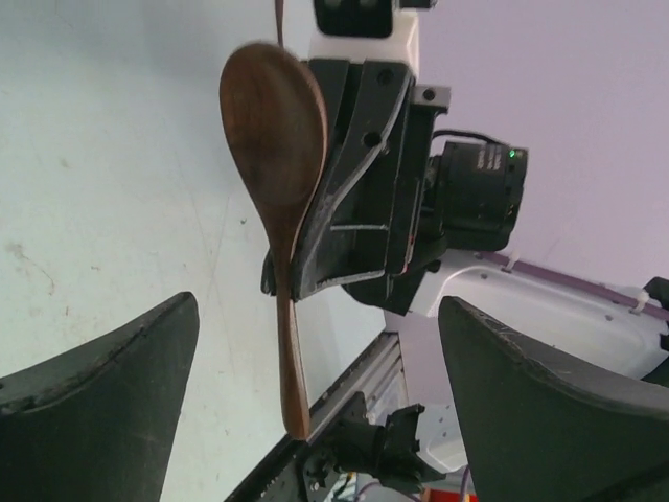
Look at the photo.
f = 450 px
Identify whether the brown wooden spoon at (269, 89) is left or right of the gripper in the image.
Left, I think.
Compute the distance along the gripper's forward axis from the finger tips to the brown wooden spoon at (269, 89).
Roughly 32 millimetres ahead of the tips.
